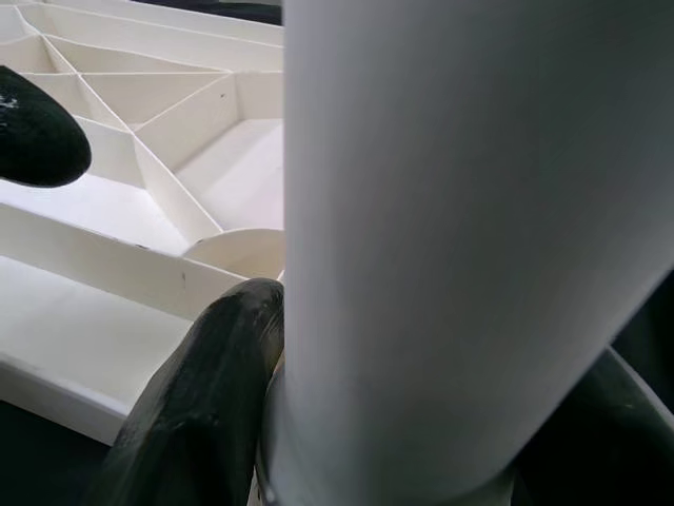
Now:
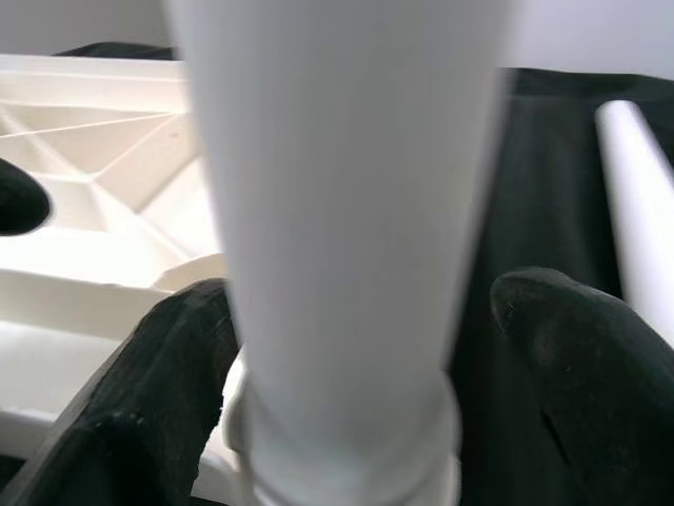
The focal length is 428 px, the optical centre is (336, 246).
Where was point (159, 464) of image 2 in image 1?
on the gripper
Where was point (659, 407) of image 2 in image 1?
out of view
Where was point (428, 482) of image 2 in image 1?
out of view
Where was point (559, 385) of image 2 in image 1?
on the gripper
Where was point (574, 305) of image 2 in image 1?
on the gripper
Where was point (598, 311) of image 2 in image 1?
on the gripper
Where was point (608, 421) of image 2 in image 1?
out of view
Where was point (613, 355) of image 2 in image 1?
out of view
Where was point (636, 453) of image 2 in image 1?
out of view
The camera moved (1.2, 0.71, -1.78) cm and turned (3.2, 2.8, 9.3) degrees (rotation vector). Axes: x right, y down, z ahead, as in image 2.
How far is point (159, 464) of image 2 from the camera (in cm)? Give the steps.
In image 1: it moves with the camera, so can't triangulate
Depth by eye ≈ 5.7 cm
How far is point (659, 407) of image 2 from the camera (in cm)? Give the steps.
In image 1: out of view, so can't triangulate
Depth by eye ≈ 5.5 cm
